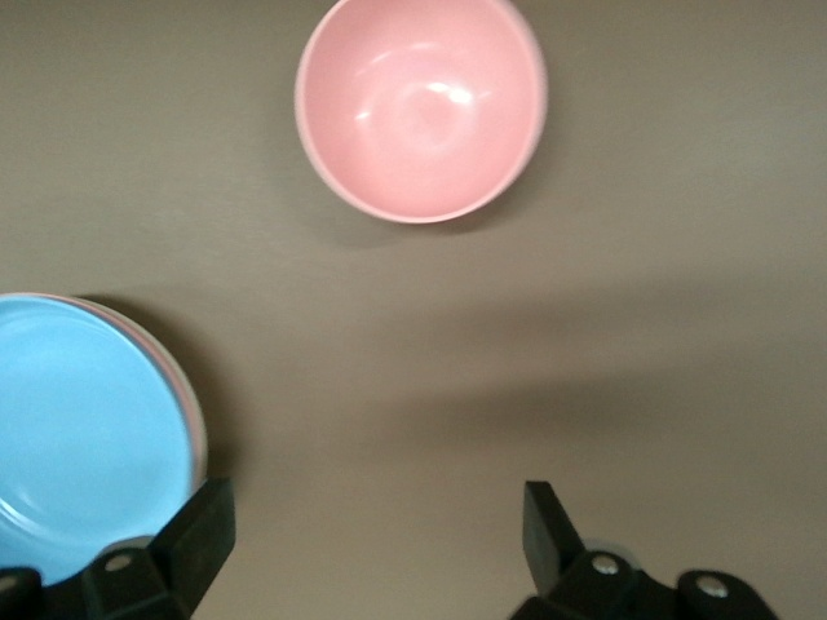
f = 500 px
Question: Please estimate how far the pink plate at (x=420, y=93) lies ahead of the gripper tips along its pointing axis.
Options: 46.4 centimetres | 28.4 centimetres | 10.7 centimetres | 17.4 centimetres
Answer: 17.4 centimetres

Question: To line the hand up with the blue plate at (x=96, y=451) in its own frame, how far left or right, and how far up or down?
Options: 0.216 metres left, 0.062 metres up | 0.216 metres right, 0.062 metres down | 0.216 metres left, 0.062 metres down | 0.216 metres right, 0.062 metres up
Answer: 0.216 metres left, 0.062 metres down

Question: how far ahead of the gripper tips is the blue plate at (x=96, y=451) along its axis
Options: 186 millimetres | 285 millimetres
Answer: 186 millimetres

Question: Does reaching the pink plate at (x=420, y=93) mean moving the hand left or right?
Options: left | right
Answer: right

